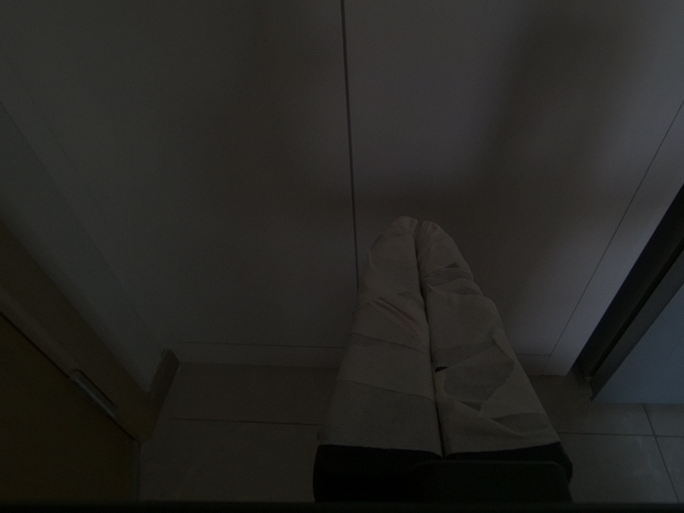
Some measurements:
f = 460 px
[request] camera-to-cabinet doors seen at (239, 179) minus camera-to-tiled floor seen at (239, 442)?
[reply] -31.2 cm
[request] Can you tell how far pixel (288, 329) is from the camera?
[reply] 104.4 cm
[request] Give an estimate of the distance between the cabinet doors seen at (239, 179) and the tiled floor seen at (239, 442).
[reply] 62.4 cm
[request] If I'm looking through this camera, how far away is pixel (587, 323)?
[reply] 95.2 cm
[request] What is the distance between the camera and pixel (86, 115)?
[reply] 66.6 cm
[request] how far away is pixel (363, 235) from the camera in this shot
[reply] 80.7 cm
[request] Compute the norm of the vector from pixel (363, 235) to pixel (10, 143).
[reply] 52.6 cm
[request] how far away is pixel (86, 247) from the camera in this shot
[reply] 83.1 cm
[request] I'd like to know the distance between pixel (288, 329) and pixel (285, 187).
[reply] 40.8 cm
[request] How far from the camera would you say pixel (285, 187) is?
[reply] 74.2 cm
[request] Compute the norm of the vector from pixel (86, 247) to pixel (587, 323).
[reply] 98.9 cm
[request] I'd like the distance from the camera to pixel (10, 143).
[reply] 66.4 cm
